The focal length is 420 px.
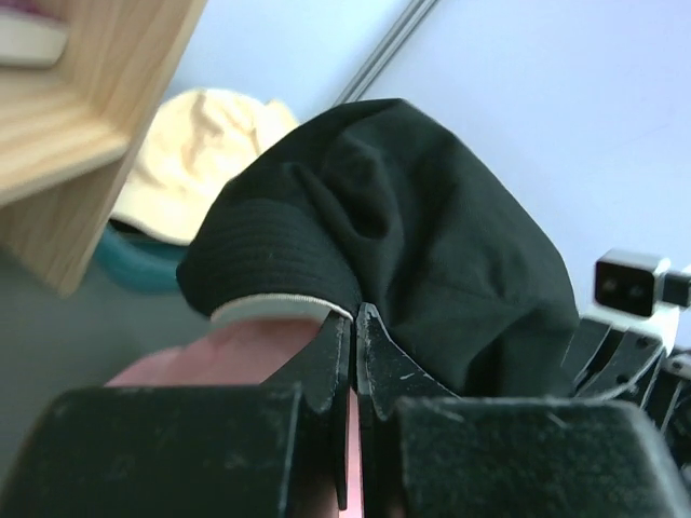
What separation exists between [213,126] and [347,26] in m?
0.36

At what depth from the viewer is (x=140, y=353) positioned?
42.6 cm

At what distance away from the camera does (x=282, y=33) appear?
66.8 centimetres

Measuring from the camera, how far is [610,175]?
684 millimetres

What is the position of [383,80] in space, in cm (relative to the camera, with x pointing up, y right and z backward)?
(37.2, 6.8, -87.0)

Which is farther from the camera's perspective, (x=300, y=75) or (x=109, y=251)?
(x=300, y=75)

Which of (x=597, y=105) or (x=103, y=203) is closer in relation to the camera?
(x=103, y=203)

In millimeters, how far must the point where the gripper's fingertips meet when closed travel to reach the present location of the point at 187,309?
389

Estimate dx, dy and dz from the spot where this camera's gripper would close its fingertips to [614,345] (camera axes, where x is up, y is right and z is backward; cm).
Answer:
(-4.0, 18.0, -13.7)

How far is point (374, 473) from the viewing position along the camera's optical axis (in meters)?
0.06

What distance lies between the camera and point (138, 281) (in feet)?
1.47

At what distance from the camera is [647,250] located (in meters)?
0.68

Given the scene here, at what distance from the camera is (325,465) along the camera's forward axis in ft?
0.18

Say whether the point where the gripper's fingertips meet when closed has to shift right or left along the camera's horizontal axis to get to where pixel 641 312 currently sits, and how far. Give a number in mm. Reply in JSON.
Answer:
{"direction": "right", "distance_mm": 210}

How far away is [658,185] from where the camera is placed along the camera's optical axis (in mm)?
652

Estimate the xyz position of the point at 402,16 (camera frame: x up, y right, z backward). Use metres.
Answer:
(0.467, 0.098, -0.803)

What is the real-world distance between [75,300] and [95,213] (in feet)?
0.43

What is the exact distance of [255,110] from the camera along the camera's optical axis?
0.58 meters

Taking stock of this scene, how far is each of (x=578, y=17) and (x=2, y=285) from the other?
2.775 feet

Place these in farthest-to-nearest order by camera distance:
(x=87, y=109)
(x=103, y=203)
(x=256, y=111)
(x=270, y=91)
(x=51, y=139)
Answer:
(x=270, y=91), (x=256, y=111), (x=103, y=203), (x=87, y=109), (x=51, y=139)

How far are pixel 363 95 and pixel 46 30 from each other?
28.41 inches

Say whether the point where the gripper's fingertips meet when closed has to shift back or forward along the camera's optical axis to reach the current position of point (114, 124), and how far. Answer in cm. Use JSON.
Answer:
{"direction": "forward", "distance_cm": 13.6}

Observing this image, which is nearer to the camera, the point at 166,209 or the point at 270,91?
the point at 166,209

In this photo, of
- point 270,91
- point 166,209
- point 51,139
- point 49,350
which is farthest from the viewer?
point 270,91

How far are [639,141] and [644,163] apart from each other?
0.113ft

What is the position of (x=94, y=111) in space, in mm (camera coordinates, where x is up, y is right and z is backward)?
(100, -174, -283)

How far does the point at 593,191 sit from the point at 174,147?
654 millimetres
